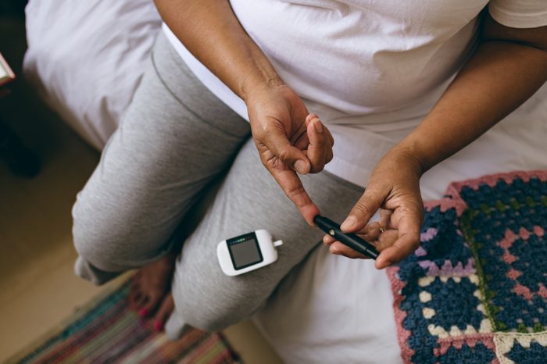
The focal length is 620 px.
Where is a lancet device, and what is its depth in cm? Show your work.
Location: (346, 237)
Endpoints: (313, 218), (377, 255)
Apparent size = √((377 − 313)² + (255 − 218)²) = 74 px
Physical size ≈ 9.5 cm
Depth = focal length × physical size ÷ apparent size = 620 × 9.5 ÷ 74 = 79.6 cm
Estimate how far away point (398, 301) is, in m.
0.912
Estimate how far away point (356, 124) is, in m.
0.922
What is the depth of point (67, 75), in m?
1.098
